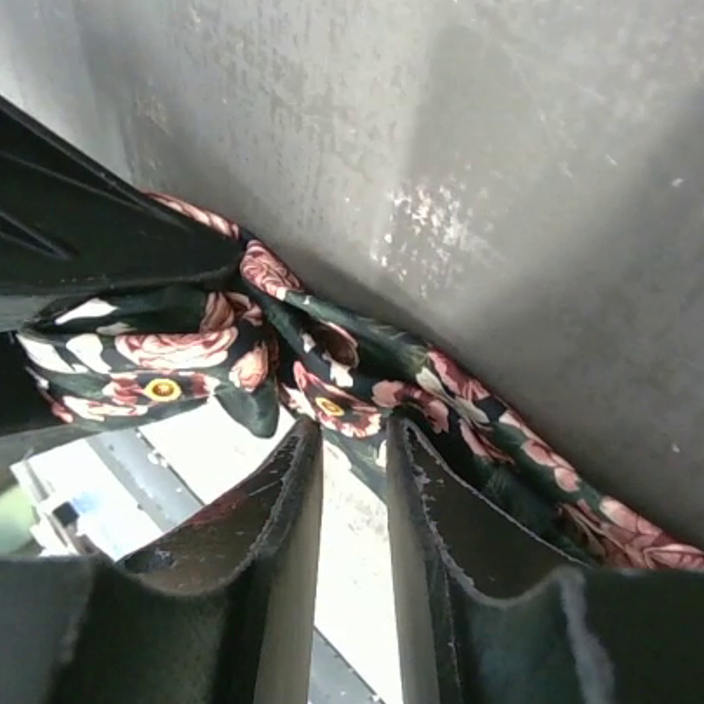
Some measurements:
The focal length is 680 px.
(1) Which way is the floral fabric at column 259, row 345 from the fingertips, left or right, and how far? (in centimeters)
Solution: Roughly 2.1 centimeters left for the floral fabric at column 259, row 345.
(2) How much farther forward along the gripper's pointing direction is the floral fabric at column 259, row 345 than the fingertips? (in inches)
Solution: About 0.6 inches.
